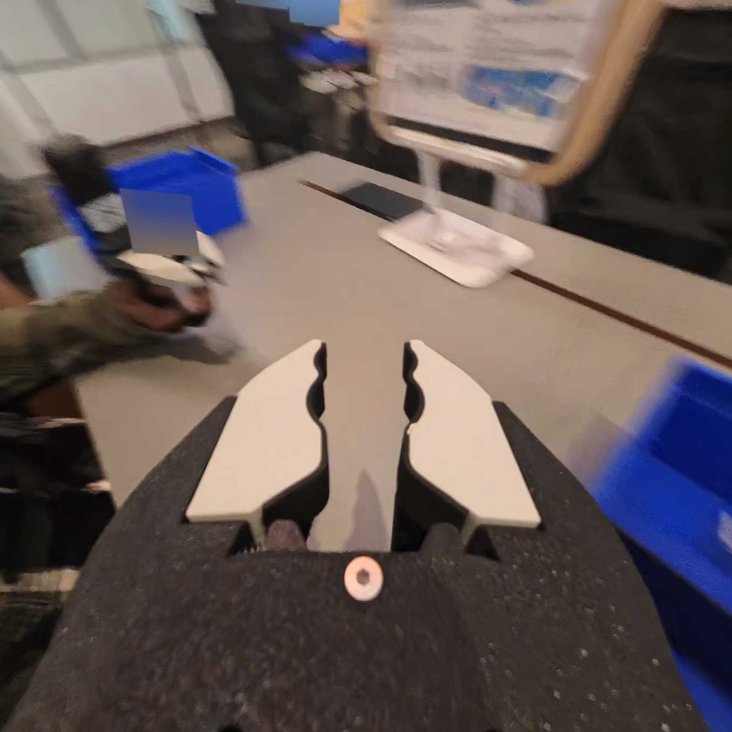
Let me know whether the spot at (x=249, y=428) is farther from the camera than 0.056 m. yes
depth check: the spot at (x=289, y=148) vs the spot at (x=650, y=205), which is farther spot at (x=289, y=148)
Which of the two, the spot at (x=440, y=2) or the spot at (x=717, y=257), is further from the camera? spot at (x=717, y=257)
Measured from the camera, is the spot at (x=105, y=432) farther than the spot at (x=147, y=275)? yes
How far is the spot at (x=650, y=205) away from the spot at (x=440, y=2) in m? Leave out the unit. 0.947
